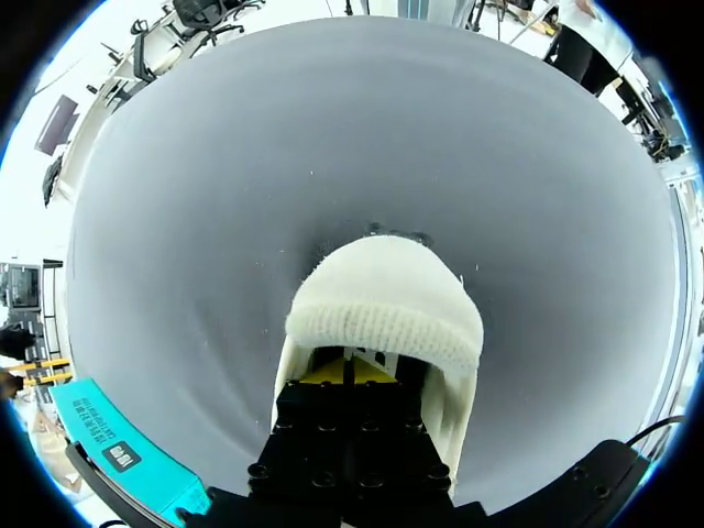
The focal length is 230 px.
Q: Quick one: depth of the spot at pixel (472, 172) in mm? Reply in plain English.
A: About 151 mm from the camera.
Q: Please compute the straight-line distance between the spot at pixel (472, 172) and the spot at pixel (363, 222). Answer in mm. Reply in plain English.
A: It comes to 96 mm.
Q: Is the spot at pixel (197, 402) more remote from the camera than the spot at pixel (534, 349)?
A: Yes
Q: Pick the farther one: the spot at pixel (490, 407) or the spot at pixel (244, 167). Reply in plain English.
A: The spot at pixel (244, 167), it's more distant.
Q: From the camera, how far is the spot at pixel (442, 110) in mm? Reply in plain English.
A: Around 156 mm.
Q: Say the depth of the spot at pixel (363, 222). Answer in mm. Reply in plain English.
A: Somewhere near 158 mm.
